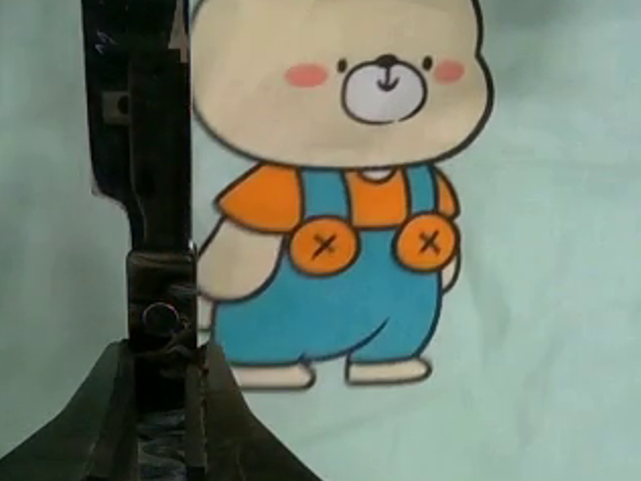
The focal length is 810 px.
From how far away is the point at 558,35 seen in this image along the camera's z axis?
19.5cm

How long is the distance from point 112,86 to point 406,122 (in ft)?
0.29

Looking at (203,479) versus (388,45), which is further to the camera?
(388,45)

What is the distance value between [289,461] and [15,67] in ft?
0.43

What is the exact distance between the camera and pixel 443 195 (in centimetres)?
19.6

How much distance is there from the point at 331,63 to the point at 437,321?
0.07 m

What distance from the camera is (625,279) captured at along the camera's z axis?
0.20 meters

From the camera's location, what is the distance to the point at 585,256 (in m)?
0.20

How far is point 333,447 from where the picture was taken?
0.658 ft

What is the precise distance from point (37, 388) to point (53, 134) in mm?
63

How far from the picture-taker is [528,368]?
0.20m

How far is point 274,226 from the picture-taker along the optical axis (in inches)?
7.57

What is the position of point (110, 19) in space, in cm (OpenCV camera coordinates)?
(-3.1, -3.3, 11.6)

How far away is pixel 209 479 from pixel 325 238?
0.12 m

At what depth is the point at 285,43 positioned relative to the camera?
188 mm

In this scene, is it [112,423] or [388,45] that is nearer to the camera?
[112,423]

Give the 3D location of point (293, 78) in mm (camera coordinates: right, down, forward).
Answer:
(-7, -38, 189)

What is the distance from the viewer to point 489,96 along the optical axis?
195mm

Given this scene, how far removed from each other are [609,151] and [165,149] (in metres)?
0.12

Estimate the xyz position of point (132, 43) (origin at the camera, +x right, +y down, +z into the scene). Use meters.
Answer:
(-0.028, -0.030, 0.118)
